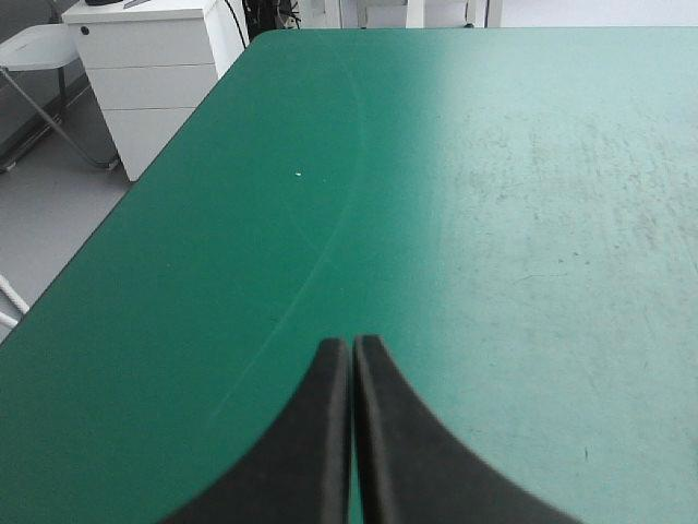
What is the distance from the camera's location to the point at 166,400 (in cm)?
32.1

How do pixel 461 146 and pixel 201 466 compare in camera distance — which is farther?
pixel 461 146

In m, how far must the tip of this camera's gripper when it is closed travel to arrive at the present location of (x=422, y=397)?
0.202

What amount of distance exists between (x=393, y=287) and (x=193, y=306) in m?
0.139

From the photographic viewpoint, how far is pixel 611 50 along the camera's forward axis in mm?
624

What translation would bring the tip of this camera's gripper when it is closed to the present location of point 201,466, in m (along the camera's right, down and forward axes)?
(-0.078, 0.091, 0.168)

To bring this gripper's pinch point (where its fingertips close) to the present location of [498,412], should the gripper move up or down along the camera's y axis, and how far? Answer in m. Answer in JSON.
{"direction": "down", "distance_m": 0.066}

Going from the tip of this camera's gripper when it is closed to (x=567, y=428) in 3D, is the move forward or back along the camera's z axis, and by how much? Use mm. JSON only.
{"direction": "forward", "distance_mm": 167}

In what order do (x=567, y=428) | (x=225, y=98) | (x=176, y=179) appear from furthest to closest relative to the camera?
1. (x=225, y=98)
2. (x=176, y=179)
3. (x=567, y=428)

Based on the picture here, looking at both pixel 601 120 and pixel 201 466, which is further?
pixel 601 120

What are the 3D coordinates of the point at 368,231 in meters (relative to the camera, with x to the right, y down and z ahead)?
(0.018, -0.002, 0.420)

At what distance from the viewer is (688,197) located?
16.53 inches

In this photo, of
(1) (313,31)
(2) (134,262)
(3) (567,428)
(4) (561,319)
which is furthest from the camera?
(1) (313,31)

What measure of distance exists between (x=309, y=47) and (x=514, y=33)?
0.261m

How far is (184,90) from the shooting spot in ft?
5.153

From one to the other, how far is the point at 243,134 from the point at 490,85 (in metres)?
0.269

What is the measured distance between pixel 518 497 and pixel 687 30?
0.757m

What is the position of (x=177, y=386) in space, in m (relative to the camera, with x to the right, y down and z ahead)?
(-0.101, 0.092, 0.327)

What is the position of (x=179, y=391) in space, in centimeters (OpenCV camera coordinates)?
(-9.9, 9.4, 32.5)

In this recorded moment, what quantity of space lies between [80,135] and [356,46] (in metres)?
1.872

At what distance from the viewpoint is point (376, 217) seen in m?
0.432

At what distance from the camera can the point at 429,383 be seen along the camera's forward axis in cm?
31.4

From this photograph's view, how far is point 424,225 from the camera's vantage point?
1.377 feet

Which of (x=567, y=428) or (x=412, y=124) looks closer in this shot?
(x=567, y=428)

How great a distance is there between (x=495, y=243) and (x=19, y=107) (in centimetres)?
242.5

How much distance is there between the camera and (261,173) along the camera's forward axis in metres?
0.495

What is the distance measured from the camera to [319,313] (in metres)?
0.361
